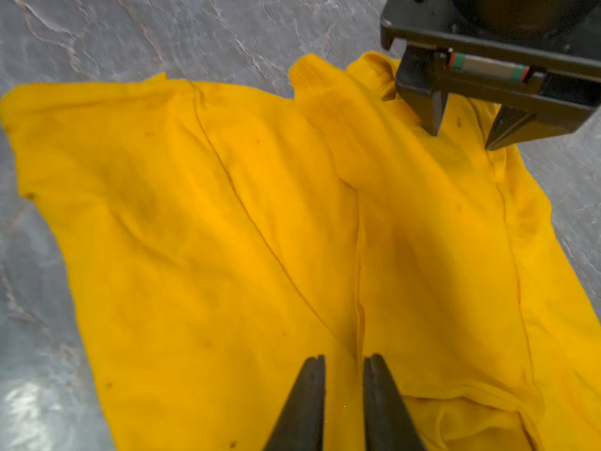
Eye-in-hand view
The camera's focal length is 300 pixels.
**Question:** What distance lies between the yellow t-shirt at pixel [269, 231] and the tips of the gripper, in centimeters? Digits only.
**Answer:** 7.4

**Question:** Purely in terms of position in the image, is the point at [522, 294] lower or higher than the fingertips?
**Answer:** higher

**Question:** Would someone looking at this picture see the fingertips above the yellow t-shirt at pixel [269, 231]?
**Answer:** no

